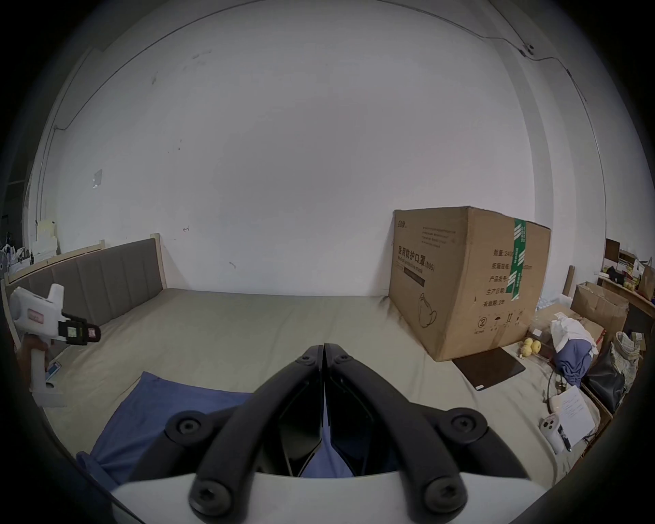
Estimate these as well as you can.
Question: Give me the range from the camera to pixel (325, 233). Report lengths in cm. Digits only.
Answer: 103.6

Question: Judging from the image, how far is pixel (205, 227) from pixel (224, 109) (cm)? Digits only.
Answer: 75.9

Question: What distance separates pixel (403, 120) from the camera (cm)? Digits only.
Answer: 89.1

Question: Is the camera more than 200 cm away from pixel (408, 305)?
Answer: No

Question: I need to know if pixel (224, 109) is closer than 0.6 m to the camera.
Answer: No

